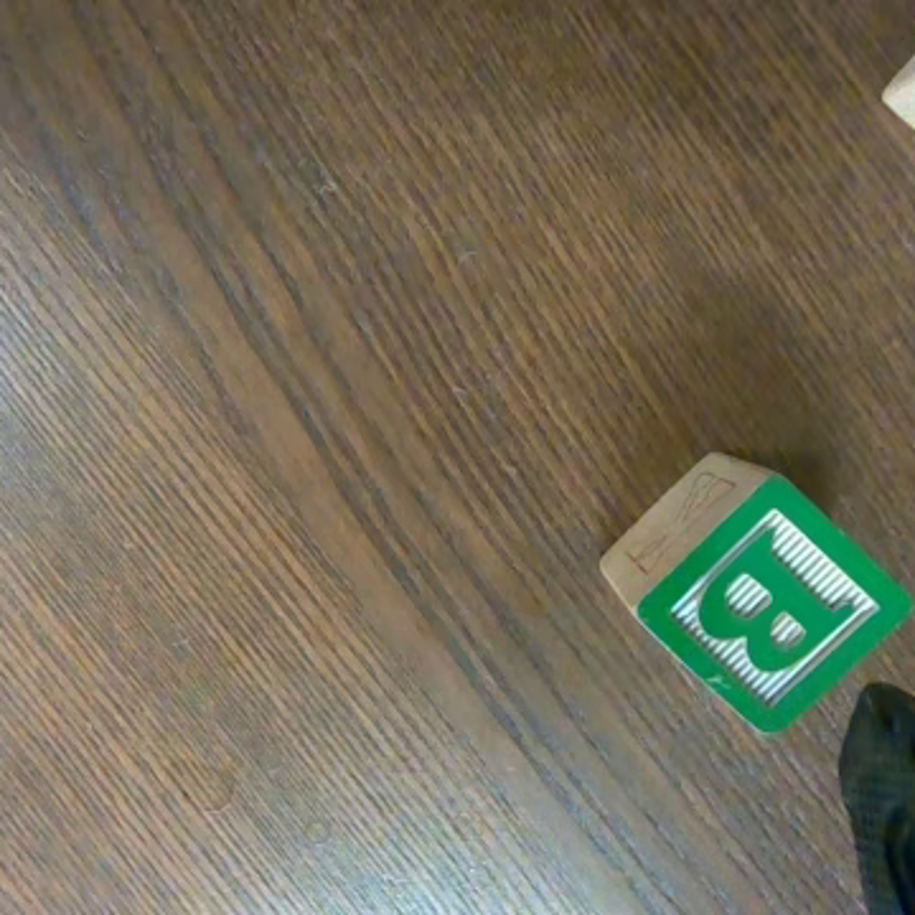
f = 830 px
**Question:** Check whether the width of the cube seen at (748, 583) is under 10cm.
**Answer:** Yes.

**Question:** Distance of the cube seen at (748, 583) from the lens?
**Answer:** About 15.7cm.

